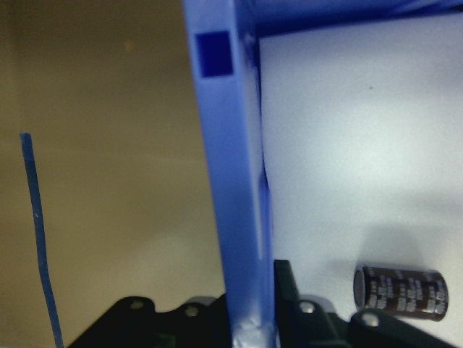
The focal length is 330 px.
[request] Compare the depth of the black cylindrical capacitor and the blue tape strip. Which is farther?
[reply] blue tape strip
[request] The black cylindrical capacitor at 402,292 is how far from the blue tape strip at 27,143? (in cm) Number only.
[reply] 29.7
